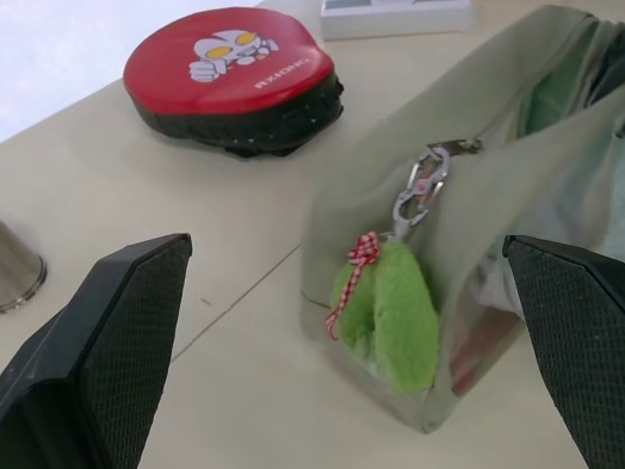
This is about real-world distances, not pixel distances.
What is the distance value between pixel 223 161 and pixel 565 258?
1.319 ft

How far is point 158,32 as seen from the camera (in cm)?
50.1

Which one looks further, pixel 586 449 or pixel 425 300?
pixel 425 300

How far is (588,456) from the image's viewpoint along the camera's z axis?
7.4 centimetres

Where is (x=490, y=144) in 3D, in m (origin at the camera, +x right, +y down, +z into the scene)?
(0.089, -0.045, 0.234)

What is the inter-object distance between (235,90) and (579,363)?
0.381m

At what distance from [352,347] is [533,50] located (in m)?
0.173

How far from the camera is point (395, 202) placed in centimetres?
21.6

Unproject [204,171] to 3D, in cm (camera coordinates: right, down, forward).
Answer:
(-10.3, -6.1, 45.0)

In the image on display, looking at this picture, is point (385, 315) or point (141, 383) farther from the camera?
point (385, 315)

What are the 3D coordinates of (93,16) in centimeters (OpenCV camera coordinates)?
(-35.9, -35.9, 75.2)

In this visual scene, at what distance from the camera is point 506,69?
0.777 feet

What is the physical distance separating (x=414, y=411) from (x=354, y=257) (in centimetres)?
10.6

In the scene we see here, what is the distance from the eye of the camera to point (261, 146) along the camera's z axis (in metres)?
0.420

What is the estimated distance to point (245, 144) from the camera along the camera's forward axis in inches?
16.66

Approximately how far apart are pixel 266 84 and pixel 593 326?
0.374m

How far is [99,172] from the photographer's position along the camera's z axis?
46.8cm

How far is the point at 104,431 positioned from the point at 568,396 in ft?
0.241

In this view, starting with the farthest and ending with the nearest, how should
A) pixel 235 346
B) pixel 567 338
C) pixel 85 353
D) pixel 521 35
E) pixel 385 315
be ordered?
pixel 235 346
pixel 521 35
pixel 385 315
pixel 567 338
pixel 85 353

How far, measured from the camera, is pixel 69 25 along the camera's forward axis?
73.2cm

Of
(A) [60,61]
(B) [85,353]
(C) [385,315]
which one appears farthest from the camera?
(A) [60,61]

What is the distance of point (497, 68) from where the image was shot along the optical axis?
237 mm

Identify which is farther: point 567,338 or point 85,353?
point 567,338
